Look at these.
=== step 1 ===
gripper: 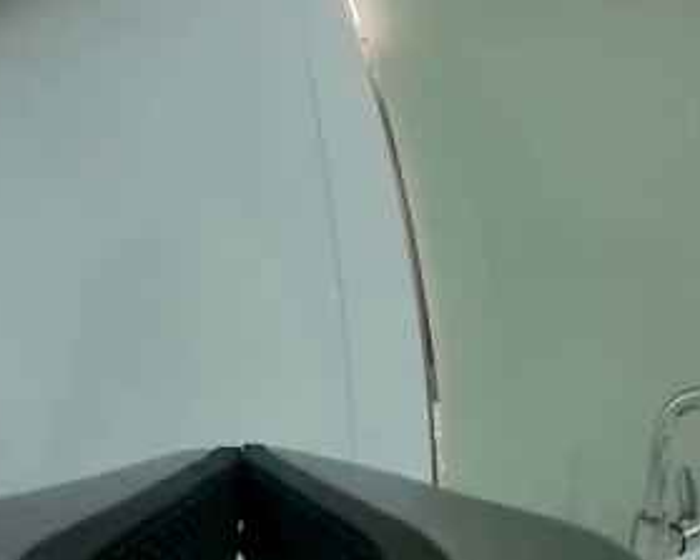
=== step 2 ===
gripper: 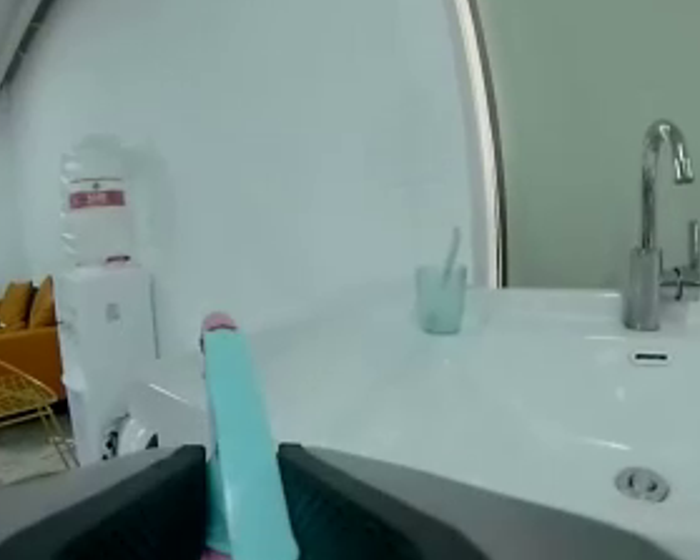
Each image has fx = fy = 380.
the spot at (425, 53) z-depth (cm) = 63.6
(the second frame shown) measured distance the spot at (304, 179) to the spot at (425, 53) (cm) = 35.2
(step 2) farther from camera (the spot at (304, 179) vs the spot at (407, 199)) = spot at (304, 179)
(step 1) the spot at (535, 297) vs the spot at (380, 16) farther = spot at (380, 16)
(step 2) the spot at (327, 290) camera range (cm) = 82.5
